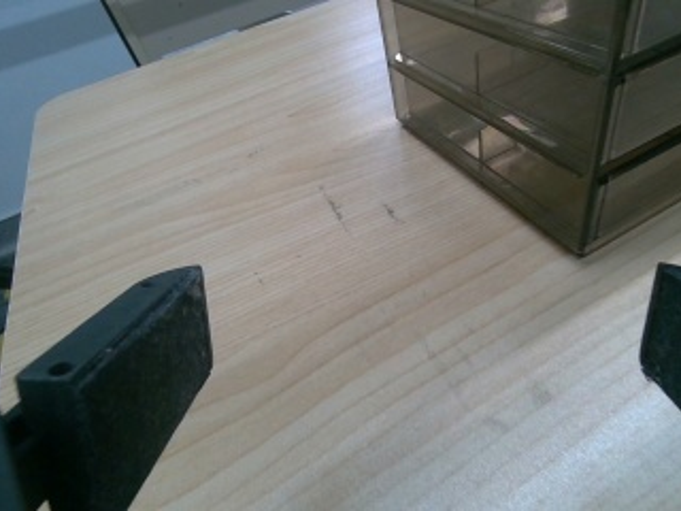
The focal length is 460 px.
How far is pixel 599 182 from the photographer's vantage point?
0.458ft

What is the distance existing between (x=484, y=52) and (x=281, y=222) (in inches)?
4.41

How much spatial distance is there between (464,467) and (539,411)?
28 mm

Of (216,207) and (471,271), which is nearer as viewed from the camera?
(471,271)

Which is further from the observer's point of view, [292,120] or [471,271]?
[292,120]

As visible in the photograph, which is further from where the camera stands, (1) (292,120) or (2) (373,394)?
(1) (292,120)

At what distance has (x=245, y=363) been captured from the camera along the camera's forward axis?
167 millimetres

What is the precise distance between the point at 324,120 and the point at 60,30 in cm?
113.8

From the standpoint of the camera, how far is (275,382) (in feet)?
0.520

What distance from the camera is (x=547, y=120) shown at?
145mm

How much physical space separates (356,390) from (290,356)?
28 mm

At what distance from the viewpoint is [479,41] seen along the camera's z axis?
159 mm

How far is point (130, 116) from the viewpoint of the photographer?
33.6cm

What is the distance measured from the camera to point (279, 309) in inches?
7.11

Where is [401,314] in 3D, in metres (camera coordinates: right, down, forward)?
(0.022, 0.021, 0.166)

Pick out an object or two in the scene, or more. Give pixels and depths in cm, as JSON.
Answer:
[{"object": "cabinet", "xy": [605, 96], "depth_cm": 12.0}]

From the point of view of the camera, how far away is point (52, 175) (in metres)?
0.297

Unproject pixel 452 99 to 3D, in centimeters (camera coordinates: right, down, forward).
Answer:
(4.7, -6.6, 19.2)
